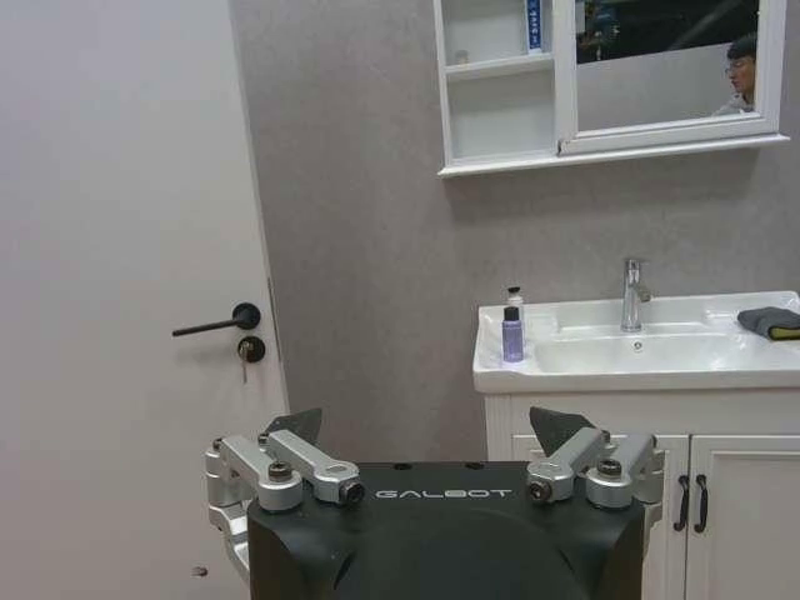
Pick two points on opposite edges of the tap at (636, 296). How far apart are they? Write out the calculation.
Physical size ~ 19.6 cm
Edges: (635, 332), (639, 258)
Apparent size = sqrt((639 - 635)**2 + (332 - 258)**2) = 74 px
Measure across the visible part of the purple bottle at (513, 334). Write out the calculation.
Physical size ~ 12.8 cm
Edges: (513, 306), (513, 361)
Apparent size = 361 - 306 = 55 px
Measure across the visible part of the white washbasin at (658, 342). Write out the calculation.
Physical size ~ 67.1 cm
Edges: (477, 346), (768, 340)
Apparent size = sqrt((768 - 477)**2 + (346 - 340)**2) = 291 px
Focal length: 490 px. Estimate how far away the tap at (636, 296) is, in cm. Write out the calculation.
Depth = focal length * physical size / apparent size = 490 * 19.6 / 74 = 129.8 cm
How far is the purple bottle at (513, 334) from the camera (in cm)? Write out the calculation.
Depth = focal length * physical size / apparent size = 490 * 12.8 / 55 = 114.0 cm
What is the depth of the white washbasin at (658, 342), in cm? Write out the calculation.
Depth = focal length * physical size / apparent size = 490 * 67.1 / 291 = 113.0 cm
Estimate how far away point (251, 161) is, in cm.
88.8
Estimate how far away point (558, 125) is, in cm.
118.0
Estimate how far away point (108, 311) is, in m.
0.949
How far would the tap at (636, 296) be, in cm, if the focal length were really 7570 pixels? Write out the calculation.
Depth = focal length * physical size / apparent size = 7570 * 19.6 / 74 = 2005.0 cm
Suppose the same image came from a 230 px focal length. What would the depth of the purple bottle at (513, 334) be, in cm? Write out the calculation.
Depth = focal length * physical size / apparent size = 230 * 12.8 / 55 = 53.5 cm
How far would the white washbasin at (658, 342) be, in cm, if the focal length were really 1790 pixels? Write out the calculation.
Depth = focal length * physical size / apparent size = 1790 * 67.1 / 291 = 412.7 cm
